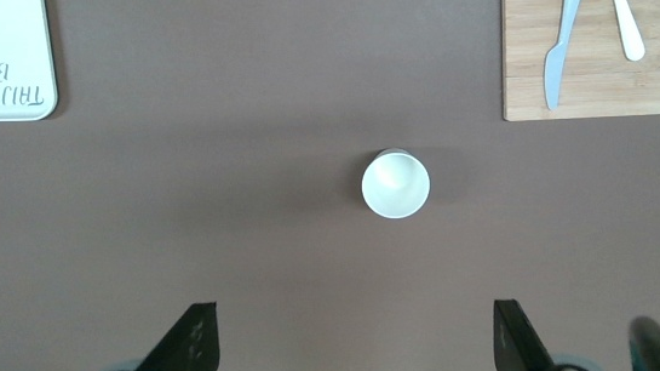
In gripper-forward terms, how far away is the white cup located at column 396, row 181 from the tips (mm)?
425 millimetres.
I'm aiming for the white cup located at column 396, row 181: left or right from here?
Right.
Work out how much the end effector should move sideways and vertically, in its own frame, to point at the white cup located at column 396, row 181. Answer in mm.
Right: 27 millimetres, down: 44 millimetres.
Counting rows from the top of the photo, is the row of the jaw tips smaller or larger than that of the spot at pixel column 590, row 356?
Smaller.
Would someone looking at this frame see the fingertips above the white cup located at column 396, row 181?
No.
